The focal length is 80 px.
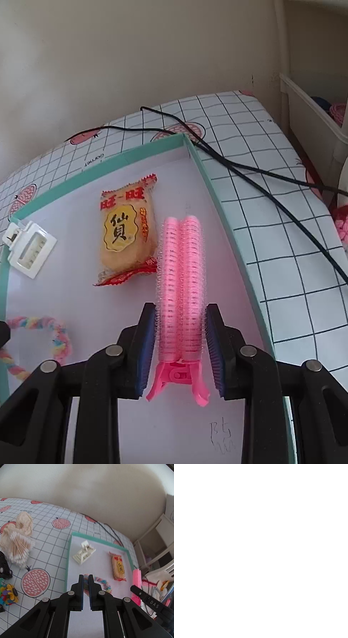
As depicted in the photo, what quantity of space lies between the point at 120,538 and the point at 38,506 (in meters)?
0.419

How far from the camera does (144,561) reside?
37.3 centimetres

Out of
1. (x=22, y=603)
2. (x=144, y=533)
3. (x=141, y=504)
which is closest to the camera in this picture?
(x=22, y=603)

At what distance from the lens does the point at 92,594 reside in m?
0.078

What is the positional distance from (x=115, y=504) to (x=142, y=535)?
28.4 cm

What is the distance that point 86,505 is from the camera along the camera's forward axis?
392 millimetres

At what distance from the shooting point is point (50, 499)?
0.363 meters

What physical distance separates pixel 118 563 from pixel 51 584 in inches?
7.59

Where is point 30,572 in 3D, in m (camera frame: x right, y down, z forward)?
(-0.125, 0.046, 0.146)

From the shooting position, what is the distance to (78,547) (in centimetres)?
23.8

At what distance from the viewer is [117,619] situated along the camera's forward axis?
0.133 ft

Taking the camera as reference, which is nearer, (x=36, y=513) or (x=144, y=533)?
(x=36, y=513)

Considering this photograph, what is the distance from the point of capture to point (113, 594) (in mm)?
197

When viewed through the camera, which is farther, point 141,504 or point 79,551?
point 141,504

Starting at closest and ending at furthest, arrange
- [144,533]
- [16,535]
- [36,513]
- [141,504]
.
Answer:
[16,535] → [36,513] → [141,504] → [144,533]

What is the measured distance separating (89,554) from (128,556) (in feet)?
0.578

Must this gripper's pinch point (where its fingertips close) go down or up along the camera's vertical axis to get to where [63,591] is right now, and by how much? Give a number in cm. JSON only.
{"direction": "down", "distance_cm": 4.3}

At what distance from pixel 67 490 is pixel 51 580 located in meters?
0.413

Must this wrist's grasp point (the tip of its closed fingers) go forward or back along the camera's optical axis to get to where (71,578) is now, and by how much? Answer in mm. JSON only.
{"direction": "forward", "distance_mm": 52}

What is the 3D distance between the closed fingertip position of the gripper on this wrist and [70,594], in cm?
5.7

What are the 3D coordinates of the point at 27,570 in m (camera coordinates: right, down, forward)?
(-0.132, 0.042, 0.145)

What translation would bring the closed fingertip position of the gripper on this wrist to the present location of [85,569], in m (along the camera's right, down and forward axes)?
(0.000, 0.004, 0.079)

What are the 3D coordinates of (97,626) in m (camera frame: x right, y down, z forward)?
(0.026, 0.174, 0.131)

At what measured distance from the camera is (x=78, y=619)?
5.10 inches

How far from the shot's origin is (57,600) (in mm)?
67

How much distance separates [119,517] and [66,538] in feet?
1.118

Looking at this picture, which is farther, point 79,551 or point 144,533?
point 144,533
